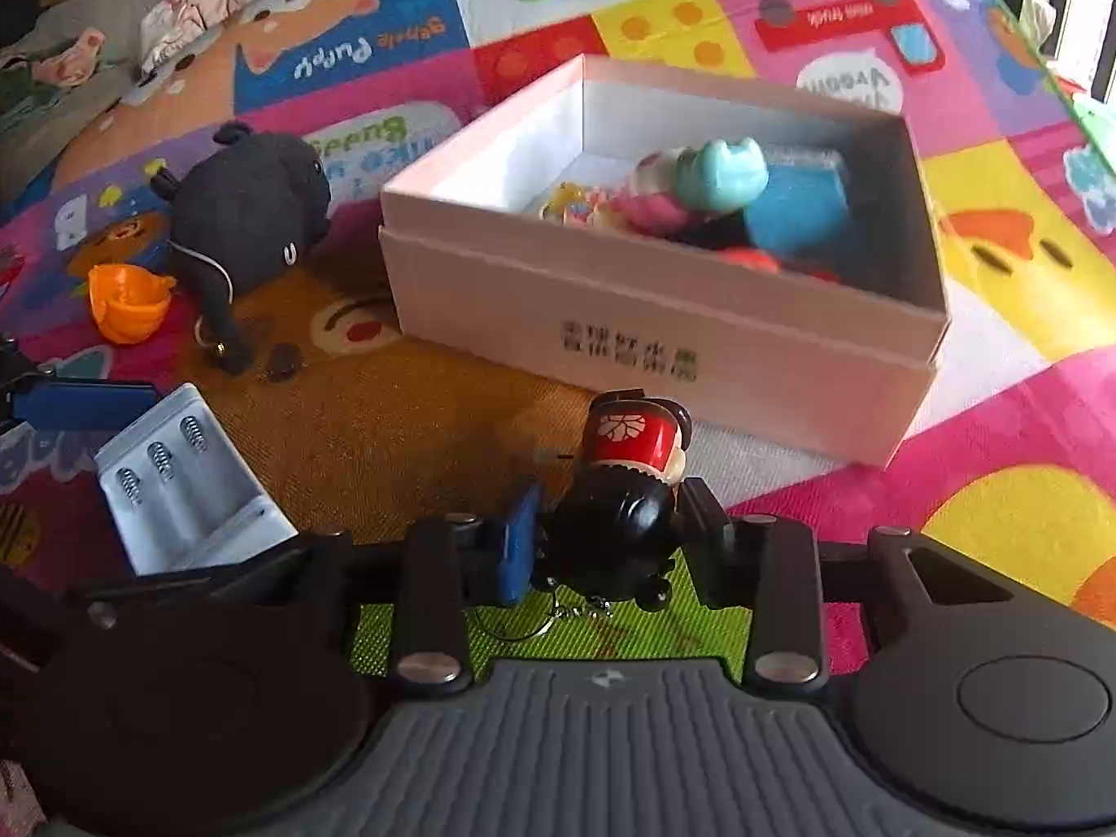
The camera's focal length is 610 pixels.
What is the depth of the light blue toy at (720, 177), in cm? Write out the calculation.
Actual size: about 3.0 cm
Endpoints: (718, 138), (723, 213)
Size in the image = sqrt((723 - 718)^2 + (213 - 138)^2) = 75 px
Distance from the camera = focal length * actual size / size in the image = 610 * 3.0 / 75 = 24.4 cm
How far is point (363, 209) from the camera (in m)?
0.335
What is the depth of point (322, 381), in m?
0.229
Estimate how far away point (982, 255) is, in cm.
31.7
